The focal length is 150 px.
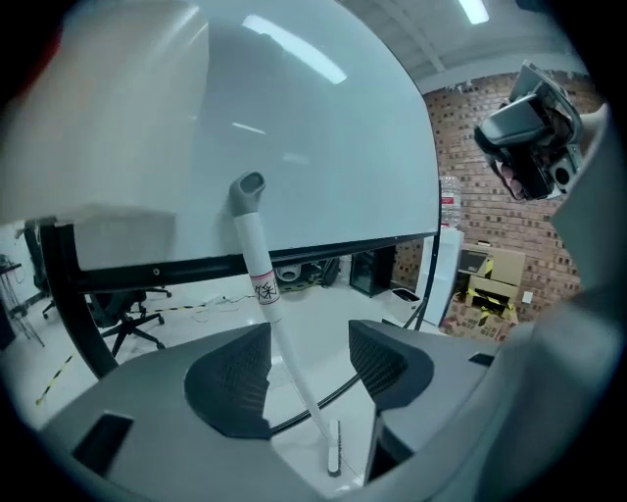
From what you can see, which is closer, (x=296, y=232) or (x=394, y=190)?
(x=296, y=232)

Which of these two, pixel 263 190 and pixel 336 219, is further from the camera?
pixel 336 219

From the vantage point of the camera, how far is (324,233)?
18.8 centimetres

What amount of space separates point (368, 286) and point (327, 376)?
1129 millimetres

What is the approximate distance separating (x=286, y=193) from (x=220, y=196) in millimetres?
66

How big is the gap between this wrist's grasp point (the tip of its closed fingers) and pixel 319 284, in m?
1.89

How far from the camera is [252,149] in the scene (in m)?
0.12

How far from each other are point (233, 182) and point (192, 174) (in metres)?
0.04

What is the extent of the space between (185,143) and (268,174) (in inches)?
3.24

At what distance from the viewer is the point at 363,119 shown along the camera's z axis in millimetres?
218

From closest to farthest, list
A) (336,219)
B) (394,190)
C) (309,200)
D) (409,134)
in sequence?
(309,200) → (336,219) → (394,190) → (409,134)

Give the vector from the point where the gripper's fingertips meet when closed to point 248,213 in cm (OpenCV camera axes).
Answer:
(-6.0, -8.0, 1.1)

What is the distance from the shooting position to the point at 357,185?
21.7 centimetres

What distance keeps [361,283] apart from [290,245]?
1733 millimetres

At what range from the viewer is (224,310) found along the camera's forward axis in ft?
4.11

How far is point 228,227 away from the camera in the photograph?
0.400 feet

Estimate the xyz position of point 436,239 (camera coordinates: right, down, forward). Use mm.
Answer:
(769, -29, 724)

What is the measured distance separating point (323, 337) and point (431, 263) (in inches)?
35.50

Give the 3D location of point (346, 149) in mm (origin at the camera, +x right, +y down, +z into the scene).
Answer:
(57, -143, 197)

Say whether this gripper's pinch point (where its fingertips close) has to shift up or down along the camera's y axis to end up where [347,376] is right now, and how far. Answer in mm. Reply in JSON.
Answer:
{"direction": "down", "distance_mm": 704}

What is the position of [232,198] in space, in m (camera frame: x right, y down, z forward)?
(-0.066, -0.040, 0.119)

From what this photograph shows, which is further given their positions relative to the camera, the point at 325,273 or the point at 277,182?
the point at 325,273

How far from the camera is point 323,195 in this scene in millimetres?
180

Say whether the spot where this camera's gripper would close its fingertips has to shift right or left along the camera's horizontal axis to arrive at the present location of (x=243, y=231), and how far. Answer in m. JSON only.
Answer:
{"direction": "left", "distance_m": 0.063}

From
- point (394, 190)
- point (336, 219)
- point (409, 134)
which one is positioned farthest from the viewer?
point (409, 134)

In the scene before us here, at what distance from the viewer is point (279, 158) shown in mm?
142

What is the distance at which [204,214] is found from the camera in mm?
108
